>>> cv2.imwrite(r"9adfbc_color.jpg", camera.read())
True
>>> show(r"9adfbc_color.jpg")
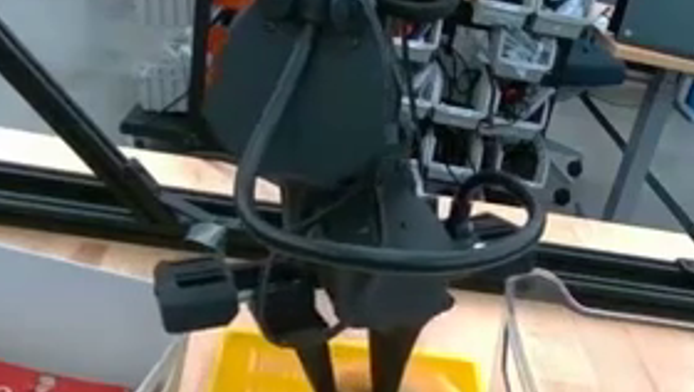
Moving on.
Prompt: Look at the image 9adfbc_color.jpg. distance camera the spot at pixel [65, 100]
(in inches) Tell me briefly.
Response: 23.5 inches, roughly.

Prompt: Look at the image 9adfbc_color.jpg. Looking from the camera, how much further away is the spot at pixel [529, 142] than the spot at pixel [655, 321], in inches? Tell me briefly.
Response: It's 68.9 inches deeper.

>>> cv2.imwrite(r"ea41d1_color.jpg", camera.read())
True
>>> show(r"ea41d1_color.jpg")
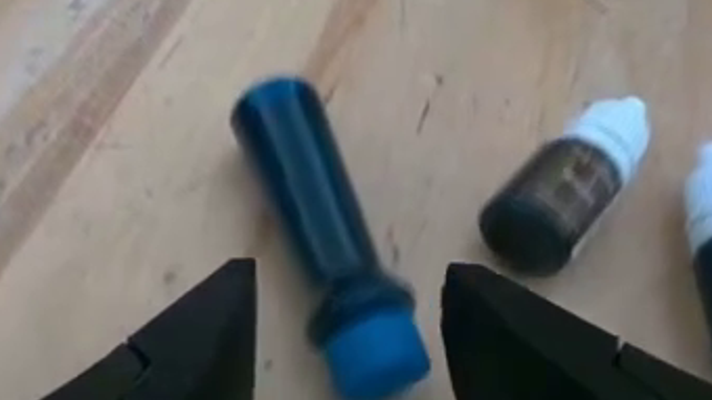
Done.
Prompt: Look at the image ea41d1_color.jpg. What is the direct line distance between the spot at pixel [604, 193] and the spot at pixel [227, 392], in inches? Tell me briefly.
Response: They're about 3.3 inches apart.

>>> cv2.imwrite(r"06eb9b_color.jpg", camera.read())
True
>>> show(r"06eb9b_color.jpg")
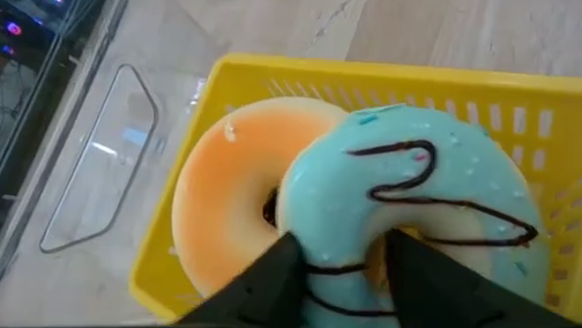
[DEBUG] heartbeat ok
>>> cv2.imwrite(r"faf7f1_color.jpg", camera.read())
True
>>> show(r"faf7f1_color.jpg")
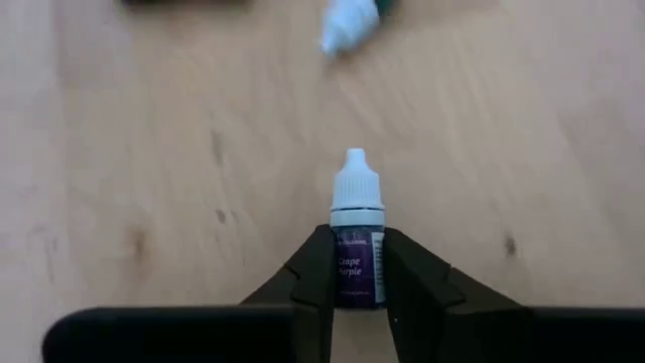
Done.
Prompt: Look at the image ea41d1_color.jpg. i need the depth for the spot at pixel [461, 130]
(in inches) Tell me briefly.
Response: The camera is 6.3 inches from the spot at pixel [461, 130].

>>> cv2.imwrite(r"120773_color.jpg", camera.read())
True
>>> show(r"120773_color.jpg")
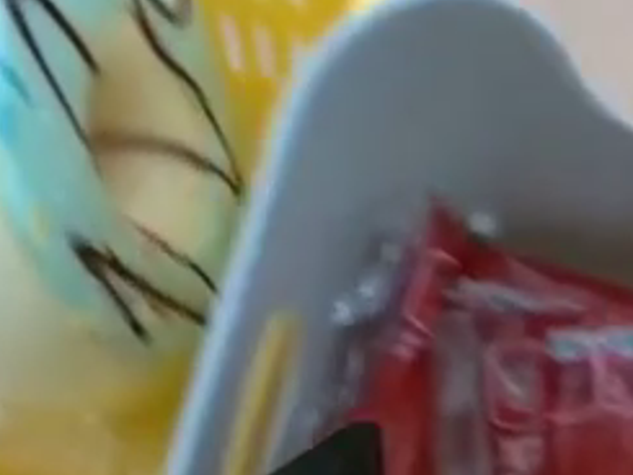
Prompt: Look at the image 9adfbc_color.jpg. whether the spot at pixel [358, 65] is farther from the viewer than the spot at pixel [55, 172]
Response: Nope.

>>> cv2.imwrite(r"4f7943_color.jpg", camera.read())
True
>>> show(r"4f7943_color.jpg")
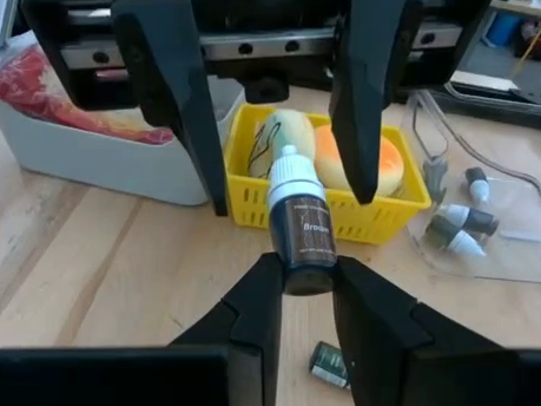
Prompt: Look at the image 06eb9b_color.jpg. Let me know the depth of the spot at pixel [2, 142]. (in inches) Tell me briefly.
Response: I'd estimate 14.2 inches.

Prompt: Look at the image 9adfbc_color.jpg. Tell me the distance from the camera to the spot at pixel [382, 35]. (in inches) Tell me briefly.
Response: 11.3 inches from the camera.

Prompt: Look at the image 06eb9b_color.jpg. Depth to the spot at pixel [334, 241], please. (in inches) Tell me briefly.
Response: 3.4 inches.

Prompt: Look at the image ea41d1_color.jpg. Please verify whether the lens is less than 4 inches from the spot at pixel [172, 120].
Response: Nope.

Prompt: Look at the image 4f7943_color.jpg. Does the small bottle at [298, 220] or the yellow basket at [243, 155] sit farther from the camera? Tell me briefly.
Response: The more distant is the yellow basket.

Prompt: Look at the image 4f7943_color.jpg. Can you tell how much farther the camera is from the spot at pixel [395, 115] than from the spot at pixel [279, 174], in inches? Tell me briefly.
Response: It's 15.3 inches deeper.

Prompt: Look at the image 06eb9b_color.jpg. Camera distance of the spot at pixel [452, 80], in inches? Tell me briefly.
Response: Roughly 4.4 inches from the viewpoint.

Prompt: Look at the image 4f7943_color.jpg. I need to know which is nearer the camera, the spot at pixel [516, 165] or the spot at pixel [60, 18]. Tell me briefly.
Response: Should be the spot at pixel [60, 18].

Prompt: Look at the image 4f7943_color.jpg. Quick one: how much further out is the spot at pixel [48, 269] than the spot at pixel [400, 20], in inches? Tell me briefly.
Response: Something like 4.5 inches.

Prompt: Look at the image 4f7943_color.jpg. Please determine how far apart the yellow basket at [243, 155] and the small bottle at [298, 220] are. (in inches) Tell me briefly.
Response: Close to 9.2 inches.

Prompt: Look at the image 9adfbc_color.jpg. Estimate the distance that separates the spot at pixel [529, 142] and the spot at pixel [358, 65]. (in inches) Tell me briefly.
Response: That's roughly 86.5 inches.

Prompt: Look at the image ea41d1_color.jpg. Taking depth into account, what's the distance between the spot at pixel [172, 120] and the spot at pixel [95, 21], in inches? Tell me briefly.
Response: The distance is about 1.7 inches.

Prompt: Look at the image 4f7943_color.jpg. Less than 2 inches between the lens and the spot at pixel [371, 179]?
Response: Nope.

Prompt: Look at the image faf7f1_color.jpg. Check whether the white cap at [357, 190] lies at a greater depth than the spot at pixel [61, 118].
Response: Nope.

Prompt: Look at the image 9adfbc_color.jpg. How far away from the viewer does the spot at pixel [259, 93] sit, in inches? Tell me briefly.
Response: Roughly 10.9 inches from the viewpoint.

